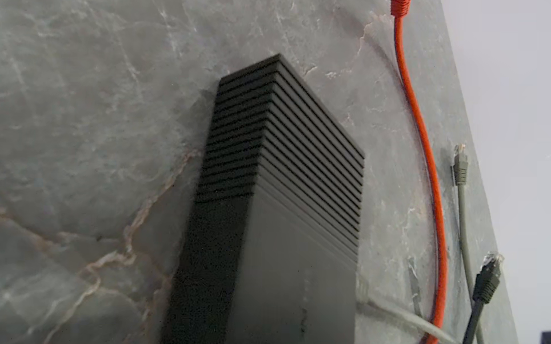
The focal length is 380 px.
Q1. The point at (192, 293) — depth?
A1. 104 mm

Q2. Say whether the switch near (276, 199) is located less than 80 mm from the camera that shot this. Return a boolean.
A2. false

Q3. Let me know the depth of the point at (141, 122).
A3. 111 mm

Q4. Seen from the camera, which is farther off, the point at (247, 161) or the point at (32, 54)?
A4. the point at (247, 161)

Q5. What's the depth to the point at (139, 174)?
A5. 108 mm

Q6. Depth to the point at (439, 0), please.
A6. 551 mm

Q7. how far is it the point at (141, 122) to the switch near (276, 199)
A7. 46 mm

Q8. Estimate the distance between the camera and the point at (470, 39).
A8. 627 mm

